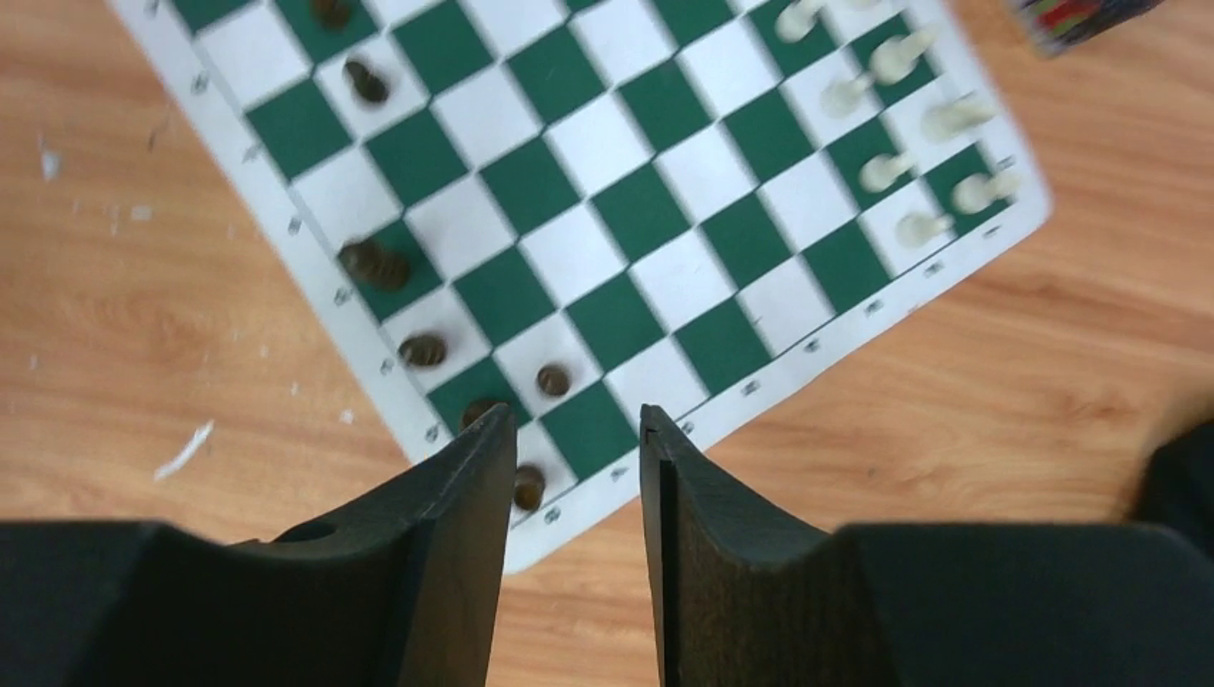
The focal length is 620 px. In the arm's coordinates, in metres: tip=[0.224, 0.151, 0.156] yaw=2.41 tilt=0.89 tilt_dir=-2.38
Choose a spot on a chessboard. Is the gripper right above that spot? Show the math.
Chessboard: at (609, 203)
Spot straight below the gripper: (560, 389)
Offset right in the picture ≈ 0.022 m
Offset up in the picture ≈ 0.087 m
Picture right, in the arm's axes = (cos(yaw), sin(yaw)) = (cos(2.41), sin(2.41)) = (-0.744, 0.668)
Picture up, in the arm's axes = (-sin(yaw), cos(yaw)) = (-0.668, -0.744)
Move = offset right × picture right + offset up × picture up = 0.022 × (-0.744, 0.668) + 0.087 × (-0.668, -0.744) = (-0.074, -0.050) m
Goal = tip + move = (0.224, 0.151) + (-0.074, -0.050) = (0.150, 0.101) m
Length of the move = √((-0.074)² + (-0.050)²) = 0.089 m
Lined up (within 0.02 m)? 0.089 ≥ 0.02, so no
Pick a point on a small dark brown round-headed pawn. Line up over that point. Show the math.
Small dark brown round-headed pawn: at (423, 349)
Spot straight below the gripper: (560, 389)
Offset right in the picture ≈ -0.062 m
Offset up in the picture ≈ 0.018 m
Picture right, in the arm's axes = (cos(yaw), sin(yaw)) = (cos(2.41), sin(2.41)) = (-0.744, 0.668)
Picture up, in the arm's axes = (-sin(yaw), cos(yaw)) = (-0.668, -0.744)
Move = offset right × picture right + offset up × picture up = -0.062 × (-0.744, 0.668) + 0.018 × (-0.668, -0.744) = (0.034, -0.055) m
Goal = tip + move = (0.224, 0.151) + (0.034, -0.055) = (0.258, 0.096) m
Length of the move = √(0.034² + (-0.055)²) = 0.065 m
Already lined up (within 0.02 m)? 0.065 ≥ 0.02, so no
